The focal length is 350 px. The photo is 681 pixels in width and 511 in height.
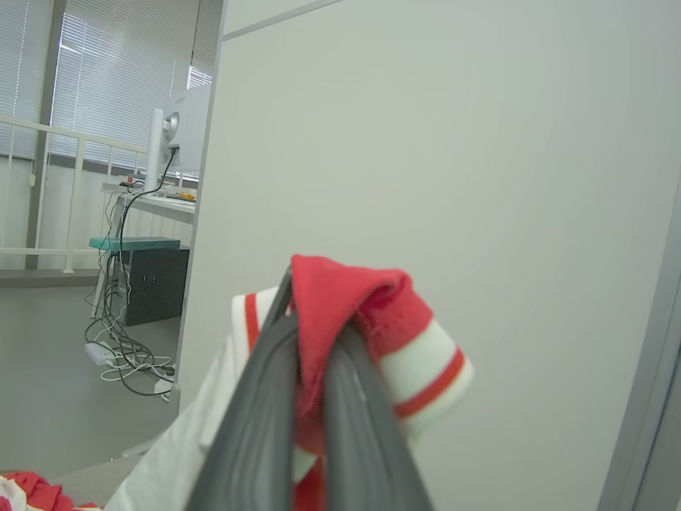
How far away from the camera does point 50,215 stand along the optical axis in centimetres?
224.2

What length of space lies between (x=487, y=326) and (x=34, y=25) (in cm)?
309.2

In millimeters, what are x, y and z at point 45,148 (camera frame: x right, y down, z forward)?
(-2071, -753, 2235)

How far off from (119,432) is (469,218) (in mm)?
1307

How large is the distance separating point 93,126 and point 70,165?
1.094 feet

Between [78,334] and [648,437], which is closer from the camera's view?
[648,437]

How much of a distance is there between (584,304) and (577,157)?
0.649ft

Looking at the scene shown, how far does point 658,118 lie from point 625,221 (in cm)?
12.4

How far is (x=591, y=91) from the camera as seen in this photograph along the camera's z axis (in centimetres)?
45.0

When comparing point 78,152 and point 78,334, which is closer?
point 78,334

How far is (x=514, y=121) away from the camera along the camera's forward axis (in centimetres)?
52.9

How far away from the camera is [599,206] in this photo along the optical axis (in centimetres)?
46.9

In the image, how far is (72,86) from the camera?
7.381ft

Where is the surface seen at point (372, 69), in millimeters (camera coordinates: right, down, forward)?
(60, -362, 672)

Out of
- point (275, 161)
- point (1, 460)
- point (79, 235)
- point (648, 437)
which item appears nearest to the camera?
point (648, 437)

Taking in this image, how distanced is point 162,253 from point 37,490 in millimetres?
1840

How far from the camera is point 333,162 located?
28.01 inches

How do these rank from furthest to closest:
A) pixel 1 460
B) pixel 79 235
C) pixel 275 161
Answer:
pixel 79 235 > pixel 1 460 > pixel 275 161

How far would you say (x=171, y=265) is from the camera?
85.27 inches

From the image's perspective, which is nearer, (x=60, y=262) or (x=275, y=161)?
(x=275, y=161)

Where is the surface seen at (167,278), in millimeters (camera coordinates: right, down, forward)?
(-1112, 146, 2158)

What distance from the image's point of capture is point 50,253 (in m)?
2.35

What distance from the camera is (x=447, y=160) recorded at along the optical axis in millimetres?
583
